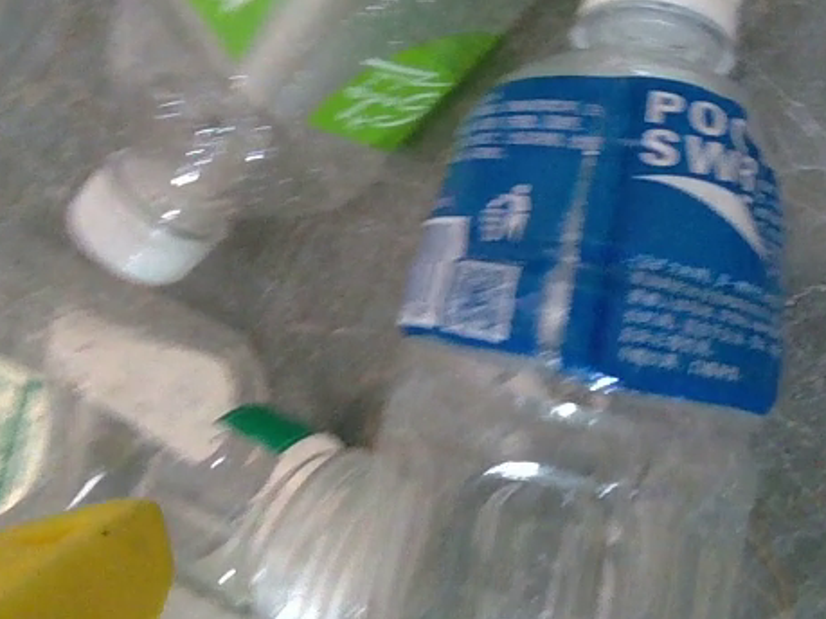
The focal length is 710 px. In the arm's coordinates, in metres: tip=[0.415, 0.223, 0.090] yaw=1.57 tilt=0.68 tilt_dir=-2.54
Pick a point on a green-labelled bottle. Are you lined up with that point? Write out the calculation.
Green-labelled bottle: pixel (312, 4)
Going straight down, the gripper lands at: (541, 518)
Gap right in the picture: about -0.050 m
Gap up in the picture: about 0.090 m
Picture right, in the arm's axes = (cos(yaw), sin(yaw)) = (cos(1.57), sin(1.57)) = (0.001, 1.000)
Picture up, in the arm's axes = (-sin(yaw), cos(yaw)) = (-1.000, 0.001)
Move = gap right * picture right + gap up * picture up = -0.050 * (0.001, 1.000) + 0.090 * (-1.000, 0.001) = (-0.090, -0.050) m
New position = tip + move = (0.415, 0.223) + (-0.090, -0.050) = (0.325, 0.173) m
Length of the move = sqrt((-0.090)^2 + (-0.050)^2) = 0.103 m
Lined up (within 0.02 m)? 0.103 >= 0.02, so no
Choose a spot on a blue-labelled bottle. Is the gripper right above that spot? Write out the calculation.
Blue-labelled bottle: pixel (600, 312)
Going straight down, the gripper lands at: (541, 518)
Gap right in the picture: about 0.009 m
Gap up in the picture: about 0.030 m
Picture right, in the arm's axes = (cos(yaw), sin(yaw)) = (cos(1.57), sin(1.57)) = (0.001, 1.000)
Picture up, in the arm's axes = (-sin(yaw), cos(yaw)) = (-1.000, 0.001)
Move = gap right * picture right + gap up * picture up = 0.009 * (0.001, 1.000) + 0.030 * (-1.000, 0.001) = (-0.030, 0.009) m
New position = tip + move = (0.415, 0.223) + (-0.030, 0.009) = (0.385, 0.232) m
Length of the move = sqrt((-0.030)^2 + 0.009^2) = 0.031 m
Lined up (within 0.02 m)? 0.031 >= 0.02, so no
